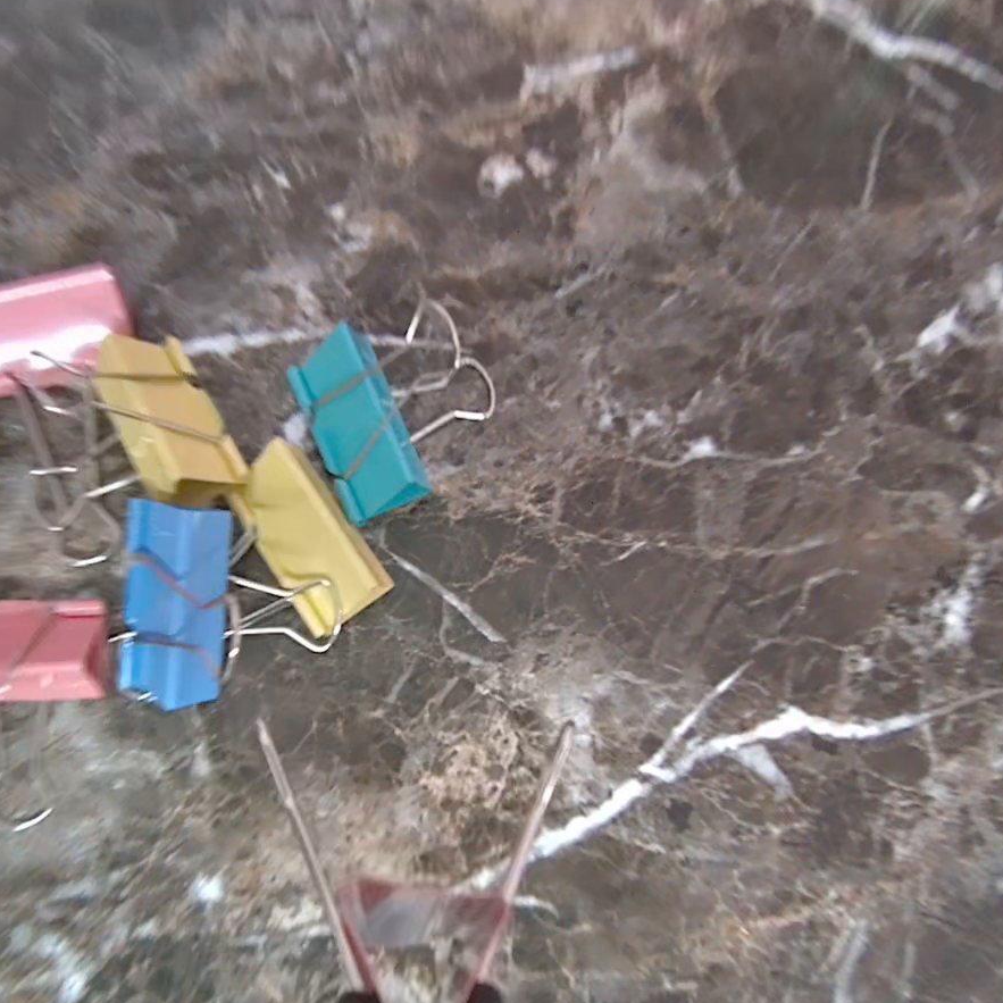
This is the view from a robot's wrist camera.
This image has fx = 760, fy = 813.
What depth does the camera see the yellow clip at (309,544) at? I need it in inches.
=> The yellow clip at (309,544) sits 8.8 inches from the camera.
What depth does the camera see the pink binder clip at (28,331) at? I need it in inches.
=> The pink binder clip at (28,331) sits 8.9 inches from the camera.
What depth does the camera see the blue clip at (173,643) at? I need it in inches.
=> The blue clip at (173,643) sits 8.0 inches from the camera.
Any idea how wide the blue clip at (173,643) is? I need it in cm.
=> The blue clip at (173,643) is roughly 2.9 centimeters across.
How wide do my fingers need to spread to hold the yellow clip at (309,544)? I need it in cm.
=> The width across the yellow clip at (309,544) works out to 2.7 centimeters.
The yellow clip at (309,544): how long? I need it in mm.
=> The actual length of the yellow clip at (309,544) is close to 51 millimeters.
